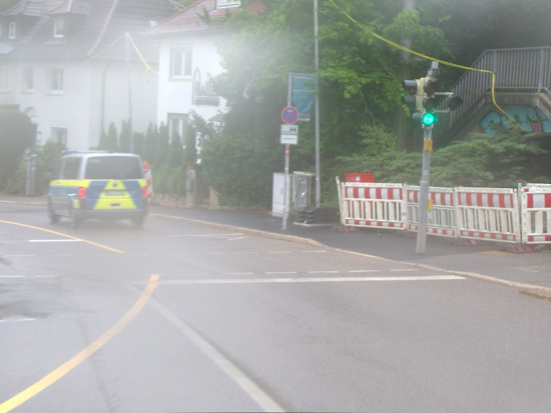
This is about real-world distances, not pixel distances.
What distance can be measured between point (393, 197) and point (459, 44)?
771cm

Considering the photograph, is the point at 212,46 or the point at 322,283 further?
the point at 212,46

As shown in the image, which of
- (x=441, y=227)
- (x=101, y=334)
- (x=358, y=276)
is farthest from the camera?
(x=441, y=227)

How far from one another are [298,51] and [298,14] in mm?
1985

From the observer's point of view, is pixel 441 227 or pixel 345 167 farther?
pixel 345 167

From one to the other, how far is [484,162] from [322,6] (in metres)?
6.49

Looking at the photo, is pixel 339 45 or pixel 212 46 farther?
pixel 212 46

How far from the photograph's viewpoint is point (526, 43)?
30825 mm

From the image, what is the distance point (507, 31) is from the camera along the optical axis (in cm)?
3140

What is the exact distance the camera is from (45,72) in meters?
57.3

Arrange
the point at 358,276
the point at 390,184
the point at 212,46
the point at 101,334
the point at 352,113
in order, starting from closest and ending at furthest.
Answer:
the point at 101,334, the point at 358,276, the point at 390,184, the point at 352,113, the point at 212,46

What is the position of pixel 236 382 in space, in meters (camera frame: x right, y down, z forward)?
(-0.29, 1.32, 8.95)

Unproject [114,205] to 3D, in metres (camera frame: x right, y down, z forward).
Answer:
(-3.95, -0.02, 28.88)

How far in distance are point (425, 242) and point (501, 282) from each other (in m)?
4.27

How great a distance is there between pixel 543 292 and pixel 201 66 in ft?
101

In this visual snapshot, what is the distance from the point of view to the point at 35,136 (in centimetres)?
5285

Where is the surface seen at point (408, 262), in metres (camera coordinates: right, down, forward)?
(2.30, 0.95, 20.40)

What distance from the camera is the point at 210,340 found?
36.0 feet

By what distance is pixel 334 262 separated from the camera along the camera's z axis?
20.7m

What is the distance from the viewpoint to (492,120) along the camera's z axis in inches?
1118

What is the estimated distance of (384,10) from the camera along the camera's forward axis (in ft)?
98.1

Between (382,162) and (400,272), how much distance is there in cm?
933

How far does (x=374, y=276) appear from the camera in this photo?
17963 millimetres
